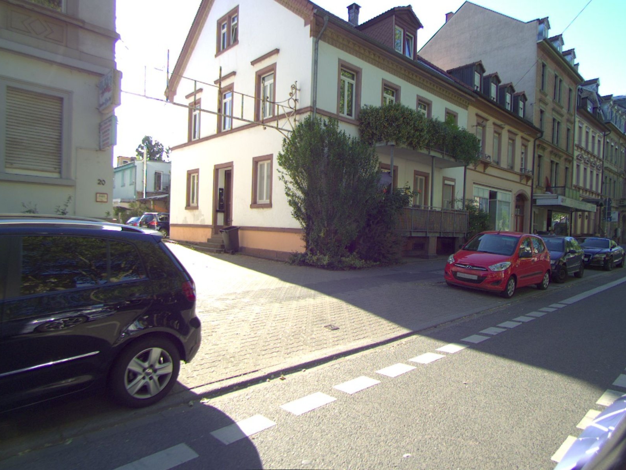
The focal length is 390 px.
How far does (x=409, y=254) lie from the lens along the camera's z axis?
1756 centimetres

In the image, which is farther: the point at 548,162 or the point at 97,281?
the point at 548,162

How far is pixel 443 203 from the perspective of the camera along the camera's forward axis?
19849 mm

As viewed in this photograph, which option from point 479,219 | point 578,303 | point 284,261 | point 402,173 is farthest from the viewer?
point 479,219

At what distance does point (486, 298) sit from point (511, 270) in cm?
100

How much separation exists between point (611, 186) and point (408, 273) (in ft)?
148

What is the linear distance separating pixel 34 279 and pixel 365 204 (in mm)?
10504

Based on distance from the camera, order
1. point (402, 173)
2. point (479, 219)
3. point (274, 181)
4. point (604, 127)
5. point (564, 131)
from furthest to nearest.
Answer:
point (604, 127) > point (564, 131) > point (479, 219) > point (402, 173) > point (274, 181)

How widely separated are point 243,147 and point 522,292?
11296 mm

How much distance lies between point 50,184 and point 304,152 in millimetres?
6802

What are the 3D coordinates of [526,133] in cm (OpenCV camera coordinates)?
(1424, -653, 2687)

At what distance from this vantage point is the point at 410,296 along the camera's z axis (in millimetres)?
8607

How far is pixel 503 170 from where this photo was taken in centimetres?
2480

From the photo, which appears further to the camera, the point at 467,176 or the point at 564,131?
the point at 564,131

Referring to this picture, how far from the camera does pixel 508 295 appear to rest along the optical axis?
955 centimetres

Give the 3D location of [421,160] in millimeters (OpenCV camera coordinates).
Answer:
(5031, -3307, 18290)

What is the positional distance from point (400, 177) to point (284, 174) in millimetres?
6331

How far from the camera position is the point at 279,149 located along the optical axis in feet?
47.6

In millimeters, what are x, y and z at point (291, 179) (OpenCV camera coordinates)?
(-782, -1924, 13982)

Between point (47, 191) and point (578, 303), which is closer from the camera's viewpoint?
point (47, 191)

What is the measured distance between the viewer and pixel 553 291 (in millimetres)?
10698

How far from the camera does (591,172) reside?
39.3 m

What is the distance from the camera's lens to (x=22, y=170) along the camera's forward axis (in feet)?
25.6
